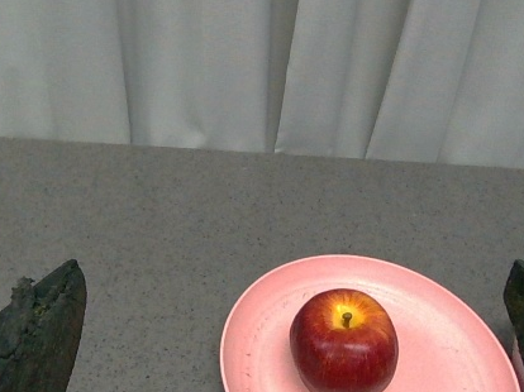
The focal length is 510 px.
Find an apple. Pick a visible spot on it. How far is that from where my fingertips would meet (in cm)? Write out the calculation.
Where the fingertips would meet: pixel (294, 276), depth ≈ 10.2 cm
Apple: pixel (343, 344), depth ≈ 34.4 cm
Ahead = object depth − fingertip depth = 34.4 − 10.2 = 24.2 cm
Right of the fingertips ≈ 5.8 cm
Down from the fingertips ≈ 9.1 cm
Total distance = √(ahead² + right² + down²) = √(24.2² + 5.8² + 9.1²) = 26.5 cm
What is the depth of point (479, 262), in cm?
53.7
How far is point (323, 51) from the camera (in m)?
0.622
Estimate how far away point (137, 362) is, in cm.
40.9
